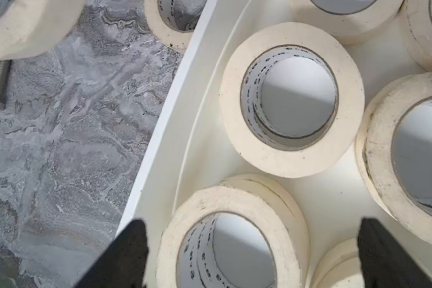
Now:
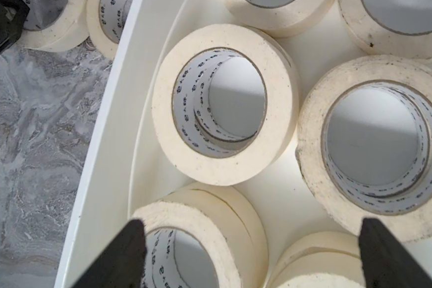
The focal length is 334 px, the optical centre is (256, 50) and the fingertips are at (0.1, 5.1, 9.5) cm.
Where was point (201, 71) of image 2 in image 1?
[265, 66]
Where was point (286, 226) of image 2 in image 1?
[332, 227]
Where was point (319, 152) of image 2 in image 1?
[389, 156]
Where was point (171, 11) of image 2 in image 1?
[241, 5]
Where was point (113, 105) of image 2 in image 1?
[184, 87]
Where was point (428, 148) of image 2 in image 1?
out of view
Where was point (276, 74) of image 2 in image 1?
[349, 77]
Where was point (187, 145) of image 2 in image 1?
[253, 134]
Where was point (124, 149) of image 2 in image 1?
[184, 133]
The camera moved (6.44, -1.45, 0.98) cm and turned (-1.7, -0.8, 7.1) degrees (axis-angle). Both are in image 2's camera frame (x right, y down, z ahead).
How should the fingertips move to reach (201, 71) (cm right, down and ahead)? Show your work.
In image 1: (265, 66)
Lens distortion: small
Without the rotation = (265, 66) rotated by (1.7, 0.8, -7.1) degrees = (271, 55)
Parallax in x = 271 − 201 = 70 px
Pixels from centre = 271 − 256 = 15 px
Depth = (focal length × move right − pixels from centre × move ahead) ÷ parallax = (334 × 6.44 − 15 × 0.98) ÷ 70 = (2150.96 − 14.7) ÷ 70 = 2136.26 ÷ 70 = 30.5 cm
Right of the camera = (x − centre x) × depth ÷ focal length = (201 − 256) × 30.5 ÷ 334 = -5.0 cm
Down from the camera = (y − centre y) × depth ÷ focal length = (71 − 50) × 30.5 ÷ 334 = 1.9 cm
Offset = (right, down, depth) − fingertips = (-5.0, 1.9, 30.5) − (0.1, 5.1, 9.5) = (-5.1, -3.2, 21.0) cm
If I closed now, would that point be between the fingertips? no
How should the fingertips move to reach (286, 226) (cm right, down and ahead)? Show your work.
In image 1: (332, 227)
Lens distortion: small
Without the rotation = (332, 227) rotated by (1.7, 0.8, -7.1) degrees = (356, 204)
Parallax in x = 356 − 286 = 70 px
Pixels from centre = 356 − 256 = 100 px
Depth = (focal length × move right − pixels from centre × move ahead) ÷ parallax = (334 × 6.44 − 100 × 0.98) ÷ 70 = (2150.96 − 98) ÷ 70 = 2052.96 ÷ 70 = 29.3 cm
Right of the camera ≈ 2.7 cm
Down from the camera ≈ 14.4 cm
Offset = (right, down, depth) − fingertips = (2.7, 14.4, 29.3) − (0.1, 5.1, 9.5) = (2.6, 9.3, 19.8) cm
If I closed now, would that point be between the fingertips? no
